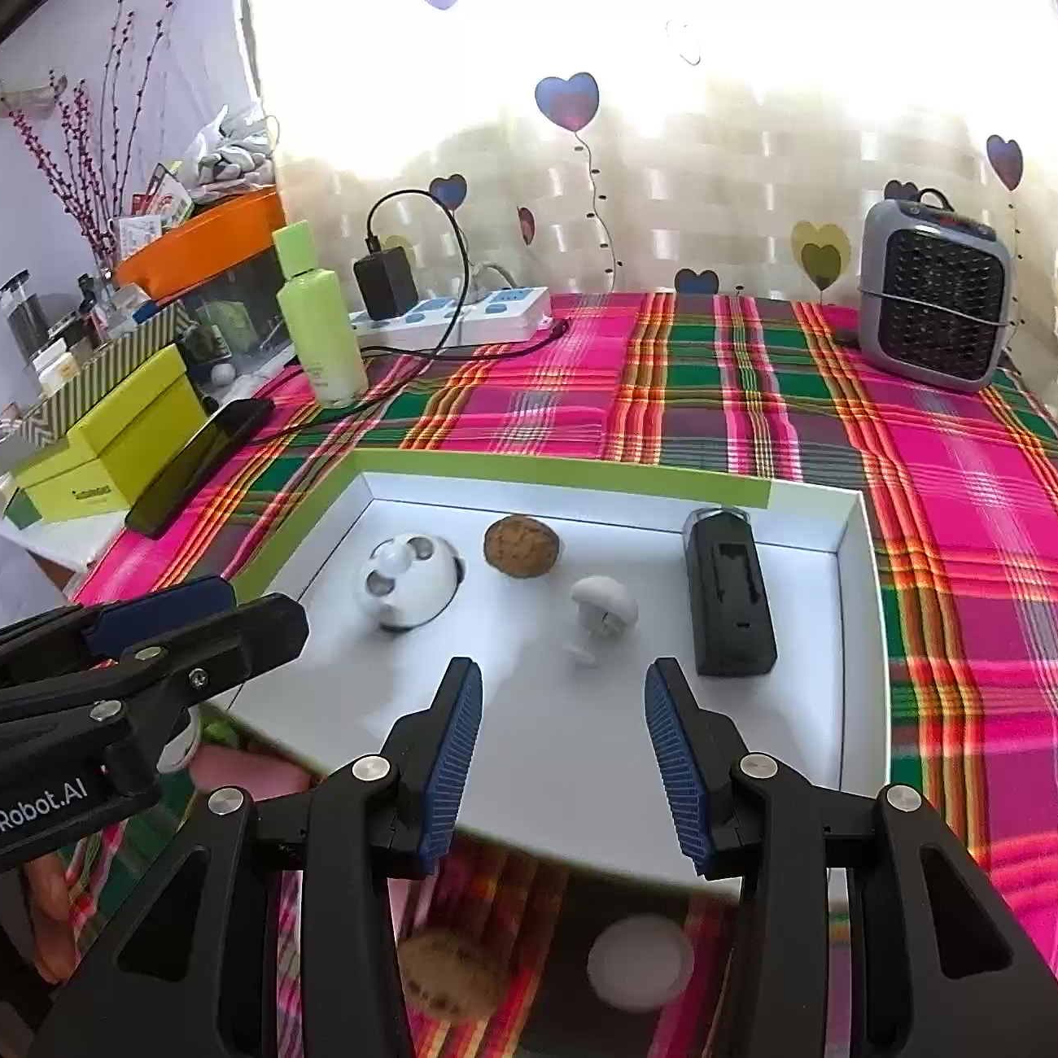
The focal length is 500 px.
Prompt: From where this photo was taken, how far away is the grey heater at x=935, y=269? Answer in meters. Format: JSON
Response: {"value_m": 0.221}

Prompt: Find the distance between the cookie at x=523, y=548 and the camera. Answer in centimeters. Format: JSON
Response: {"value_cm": 19.1}

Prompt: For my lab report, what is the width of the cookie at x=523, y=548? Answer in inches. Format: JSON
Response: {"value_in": 1.2}

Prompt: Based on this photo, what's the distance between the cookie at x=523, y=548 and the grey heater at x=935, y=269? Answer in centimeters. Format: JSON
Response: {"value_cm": 32.0}

